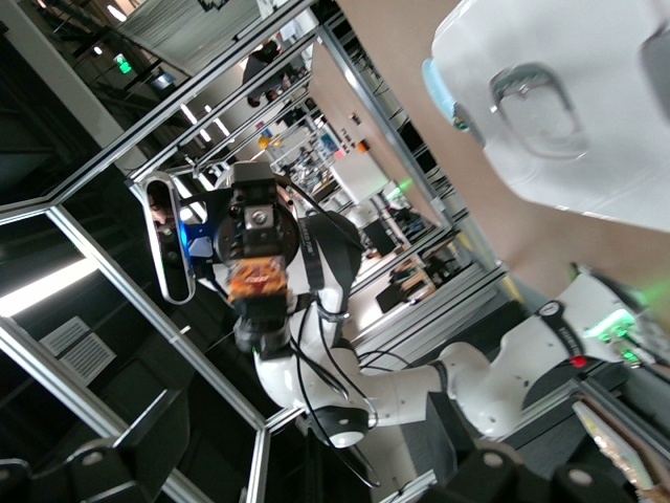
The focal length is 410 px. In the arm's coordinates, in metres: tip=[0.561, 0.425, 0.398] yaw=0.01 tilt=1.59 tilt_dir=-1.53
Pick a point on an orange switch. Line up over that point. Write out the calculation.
Orange switch: pixel (255, 280)
Spot straight below the gripper: right of the image
Error right in the image ≈ -0.042 m
Error up in the image ≈ -0.175 m
Image right, in the arm's axes = (cos(yaw), sin(yaw)) = (cos(0.01), sin(0.01)) = (1.000, 0.010)
Image up, in the arm's axes = (-sin(yaw), cos(yaw)) = (-0.010, 1.000)
Move = error right × image right + error up × image up = -0.042 × (1.000, 0.010) + (-0.175) × (-0.010, 1.000) = (-0.040, -0.175) m
New position = tip + move = (0.561, 0.425) + (-0.040, -0.175) = (0.521, 0.250) m
Distance to move = √((-0.040)² + (-0.175)²) = 0.180 m
Already lined up (within 0.02 m)? 0.180 ≥ 0.02, so no
